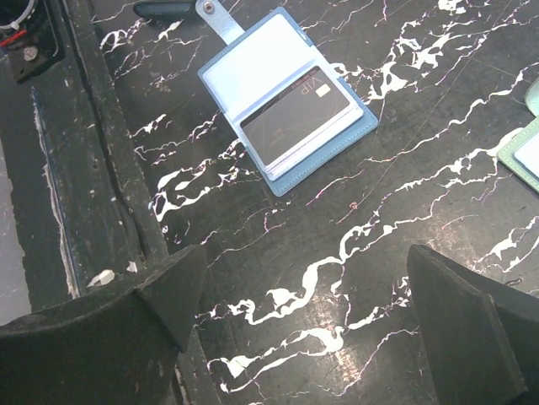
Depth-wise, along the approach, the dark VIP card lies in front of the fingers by 18.1 cm.
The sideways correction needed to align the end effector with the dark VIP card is 0.3 cm to the right.
